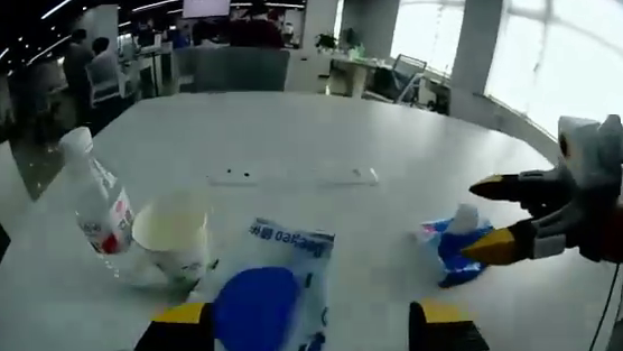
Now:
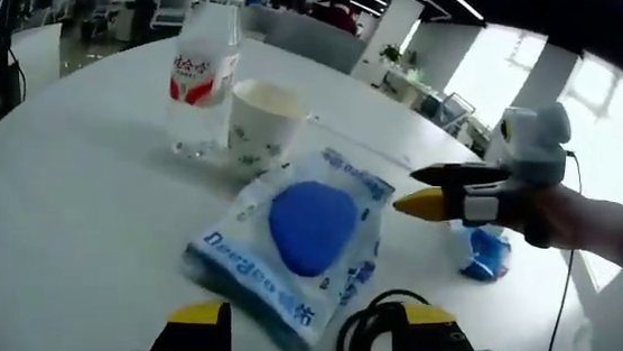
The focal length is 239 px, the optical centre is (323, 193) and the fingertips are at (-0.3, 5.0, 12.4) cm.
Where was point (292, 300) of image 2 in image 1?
out of view
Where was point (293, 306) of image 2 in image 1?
out of view
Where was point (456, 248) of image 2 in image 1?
[428, 264]
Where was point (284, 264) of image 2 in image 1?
out of view
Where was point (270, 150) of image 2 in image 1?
[190, 268]
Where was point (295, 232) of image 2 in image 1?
[239, 331]
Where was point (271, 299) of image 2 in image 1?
out of view
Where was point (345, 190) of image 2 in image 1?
[281, 263]
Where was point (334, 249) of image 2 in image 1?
[279, 332]
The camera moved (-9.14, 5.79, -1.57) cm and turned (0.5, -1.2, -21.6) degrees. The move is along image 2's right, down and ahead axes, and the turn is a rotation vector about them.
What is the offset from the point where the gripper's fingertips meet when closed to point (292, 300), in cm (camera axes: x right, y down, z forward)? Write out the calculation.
Match in image 1: out of view, so can't triangulate
Estimated depth ≈ 14.9 cm
Right of the camera ≈ -2.1 cm
Down from the camera ≈ 7.2 cm
Offset = (right, down, depth) − fingertips = (-2.1, 7.2, 14.9) − (-0.3, 5.0, 12.4) = (-1.8, 2.2, 2.5) cm
Between the fingers? no
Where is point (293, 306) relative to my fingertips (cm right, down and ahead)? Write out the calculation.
Match in image 1: out of view, so can't triangulate
Estimated depth ≈ 14.4 cm
Right of the camera ≈ -2.0 cm
Down from the camera ≈ 7.5 cm
Offset = (right, down, depth) − fingertips = (-2.0, 7.5, 14.4) − (-0.3, 5.0, 12.4) = (-1.7, 2.5, 2.0) cm
Between the fingers? no
